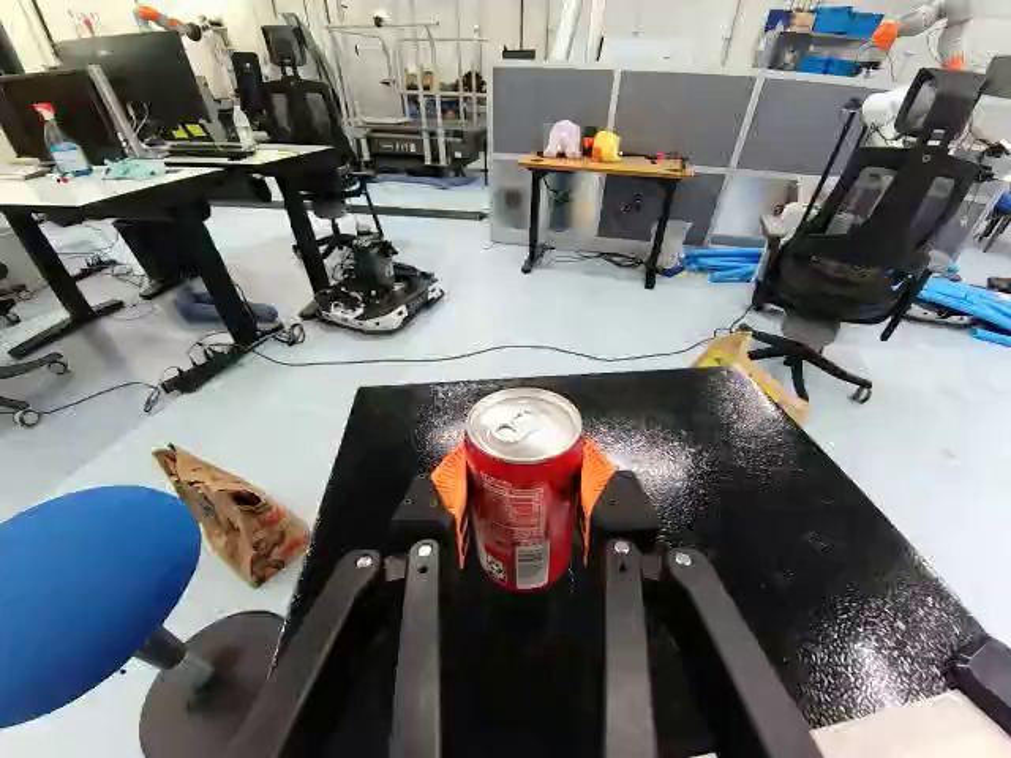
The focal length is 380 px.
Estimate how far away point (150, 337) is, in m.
1.981
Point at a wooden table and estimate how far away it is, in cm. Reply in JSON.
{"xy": [640, 168], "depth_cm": 219.4}
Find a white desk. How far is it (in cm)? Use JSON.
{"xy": [95, 195], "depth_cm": 108.2}
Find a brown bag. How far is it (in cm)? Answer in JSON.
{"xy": [237, 514], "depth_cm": 86.9}
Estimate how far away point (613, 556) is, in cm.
12.3
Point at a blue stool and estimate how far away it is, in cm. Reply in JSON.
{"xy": [90, 586], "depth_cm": 42.2}
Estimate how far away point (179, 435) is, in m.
1.431
